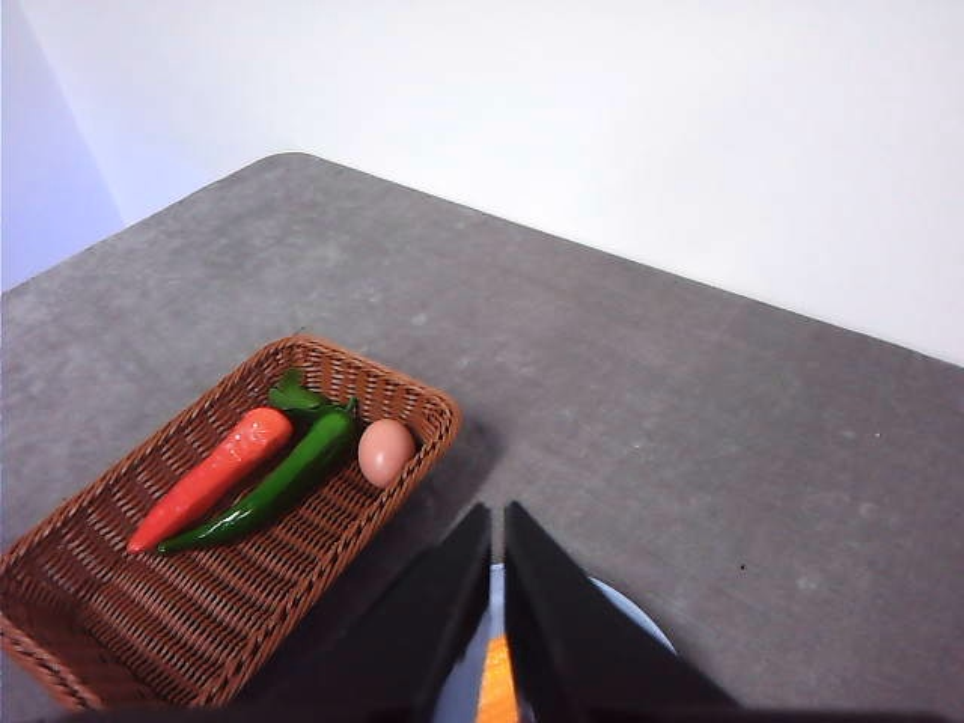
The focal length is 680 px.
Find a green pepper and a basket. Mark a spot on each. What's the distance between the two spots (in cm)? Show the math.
Green pepper: at (329, 437), depth ≈ 52.3 cm
Basket: at (115, 628), depth ≈ 44.7 cm
Gap across the image ≈ 16.8 cm
Depth gap = 52.3 − 44.7 = 7.6 cm
Distance = √(gap across the image² + depth gap²) = √(16.8² + 7.6²) = 18.4 cm
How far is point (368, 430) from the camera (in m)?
0.518
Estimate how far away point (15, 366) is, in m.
0.670
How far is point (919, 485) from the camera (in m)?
0.513
